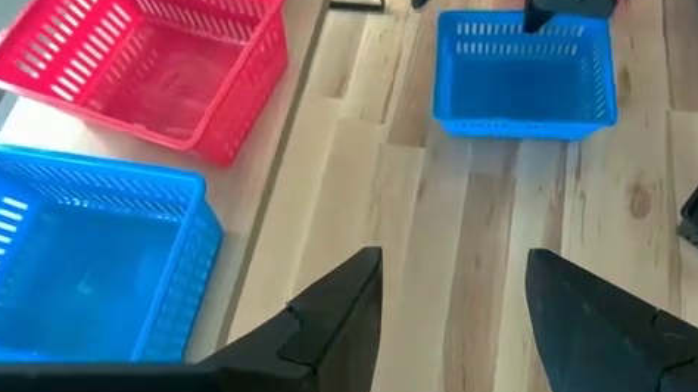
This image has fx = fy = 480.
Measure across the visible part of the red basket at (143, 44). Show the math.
Actual size ≈ 15.3 cm
Opposite edges: (32, 1), (275, 83)
Size in pixels = √((275 − 32)² + (83 − 1)²) = 256 px
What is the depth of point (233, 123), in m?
0.280
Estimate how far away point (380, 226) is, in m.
0.433
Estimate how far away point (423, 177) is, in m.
0.449
